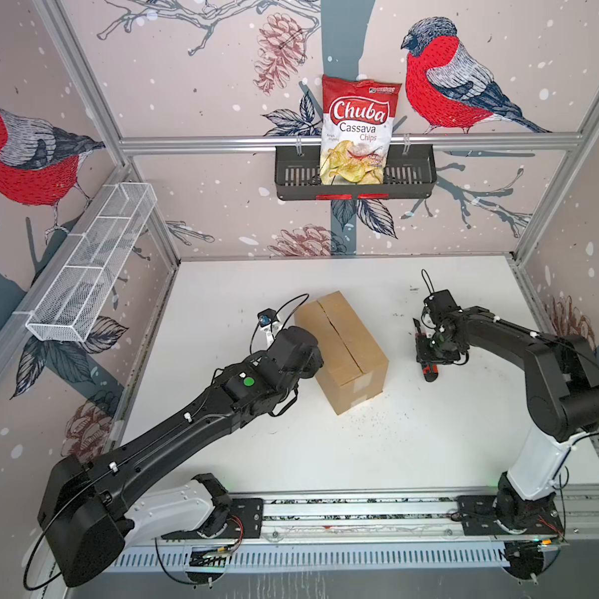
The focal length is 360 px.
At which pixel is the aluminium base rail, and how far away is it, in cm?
(364, 518), 75.6 cm
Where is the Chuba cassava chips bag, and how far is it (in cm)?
(347, 160), 89.0 cm
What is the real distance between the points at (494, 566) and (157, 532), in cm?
62.6
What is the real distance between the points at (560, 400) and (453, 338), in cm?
26.2
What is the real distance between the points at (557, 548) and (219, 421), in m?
0.703
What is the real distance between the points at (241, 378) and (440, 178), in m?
0.833
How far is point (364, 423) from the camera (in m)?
0.877
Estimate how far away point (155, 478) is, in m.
0.448
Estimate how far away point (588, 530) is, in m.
0.732
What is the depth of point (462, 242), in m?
1.237
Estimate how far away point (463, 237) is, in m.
1.234
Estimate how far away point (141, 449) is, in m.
0.438
